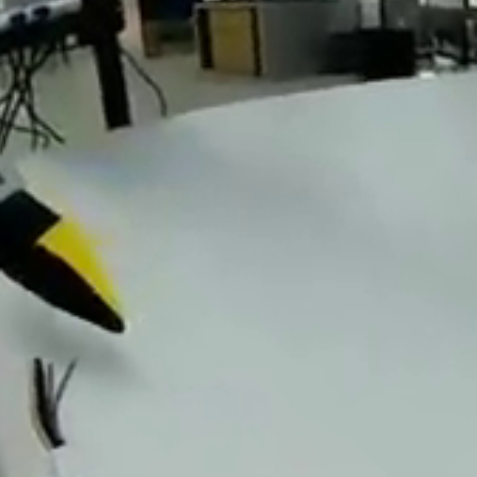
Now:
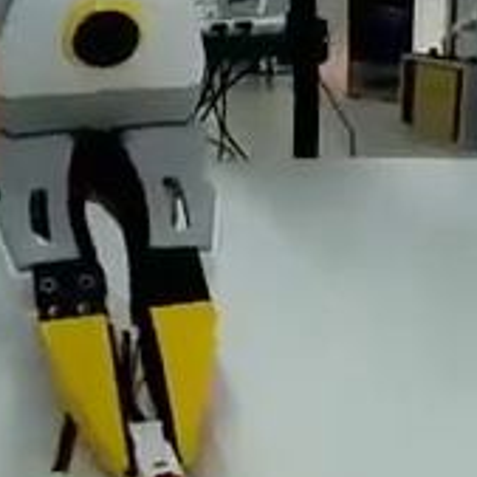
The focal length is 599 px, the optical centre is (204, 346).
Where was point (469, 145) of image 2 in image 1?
[273, 78]
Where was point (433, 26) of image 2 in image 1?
out of view
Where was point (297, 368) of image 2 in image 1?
[163, 321]
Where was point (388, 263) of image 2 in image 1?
[222, 208]
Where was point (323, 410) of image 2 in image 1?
[197, 353]
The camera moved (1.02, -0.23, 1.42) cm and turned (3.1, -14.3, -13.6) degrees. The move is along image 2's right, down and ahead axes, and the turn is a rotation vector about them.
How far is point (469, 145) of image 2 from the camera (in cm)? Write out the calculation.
Same point in image 1: (273, 78)
Lens distortion: too large to triangulate
Depth by eye ≈ 446.1 cm
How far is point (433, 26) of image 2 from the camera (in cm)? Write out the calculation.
Same point in image 1: out of view, so can't triangulate
Depth by eye ≈ 536.2 cm
